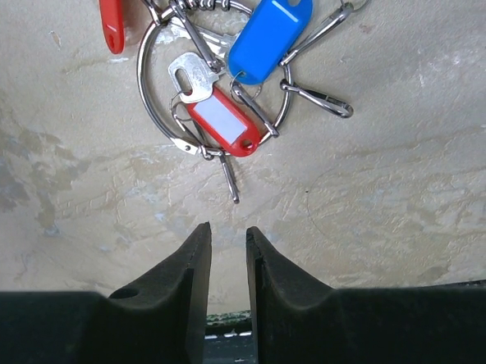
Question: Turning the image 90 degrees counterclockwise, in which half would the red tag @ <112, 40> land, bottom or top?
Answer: bottom

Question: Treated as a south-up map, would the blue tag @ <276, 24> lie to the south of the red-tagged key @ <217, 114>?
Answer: yes

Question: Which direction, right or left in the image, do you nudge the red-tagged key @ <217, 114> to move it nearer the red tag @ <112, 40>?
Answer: left

